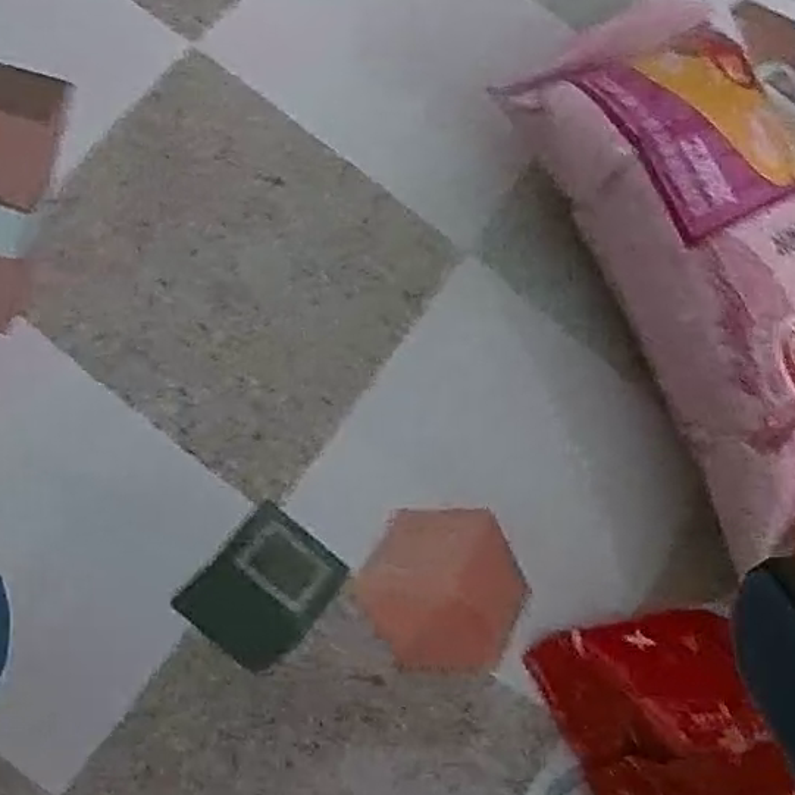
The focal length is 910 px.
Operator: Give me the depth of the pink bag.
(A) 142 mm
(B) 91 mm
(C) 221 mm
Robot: (A) 142 mm
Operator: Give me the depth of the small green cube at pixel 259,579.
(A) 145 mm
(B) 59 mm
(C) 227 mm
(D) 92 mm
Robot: (A) 145 mm
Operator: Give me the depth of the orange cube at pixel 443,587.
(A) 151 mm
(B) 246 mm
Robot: (A) 151 mm
